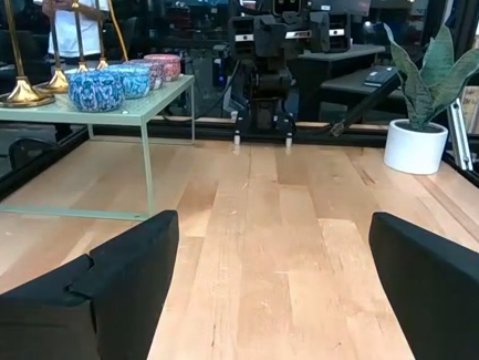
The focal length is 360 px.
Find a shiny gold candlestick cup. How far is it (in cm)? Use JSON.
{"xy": [55, 86], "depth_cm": 50.3}
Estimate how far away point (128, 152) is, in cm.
67.4
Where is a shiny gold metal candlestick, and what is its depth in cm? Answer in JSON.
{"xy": [23, 98], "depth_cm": 42.5}
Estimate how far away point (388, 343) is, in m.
0.287
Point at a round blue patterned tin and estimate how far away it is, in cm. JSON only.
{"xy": [95, 84], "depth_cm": 40.4}
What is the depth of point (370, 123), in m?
0.811
